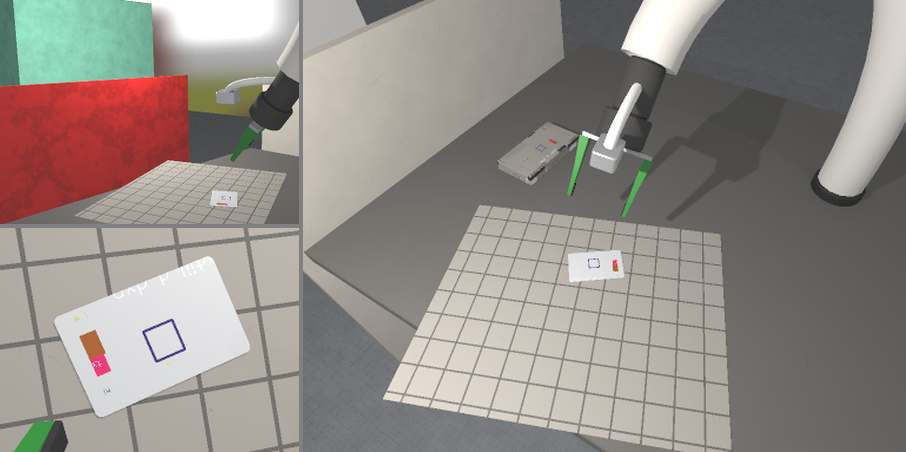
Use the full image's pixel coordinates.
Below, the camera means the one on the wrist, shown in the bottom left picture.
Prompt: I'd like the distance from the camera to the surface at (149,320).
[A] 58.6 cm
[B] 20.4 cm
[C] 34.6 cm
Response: B

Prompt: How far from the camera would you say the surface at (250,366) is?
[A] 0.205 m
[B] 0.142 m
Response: A

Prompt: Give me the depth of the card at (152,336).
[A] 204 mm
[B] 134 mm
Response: A

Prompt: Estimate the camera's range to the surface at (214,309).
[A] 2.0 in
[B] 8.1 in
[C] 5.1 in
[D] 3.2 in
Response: B

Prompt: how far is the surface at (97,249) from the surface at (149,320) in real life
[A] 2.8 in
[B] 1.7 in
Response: B

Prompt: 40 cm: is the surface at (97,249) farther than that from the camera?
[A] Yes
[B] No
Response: B

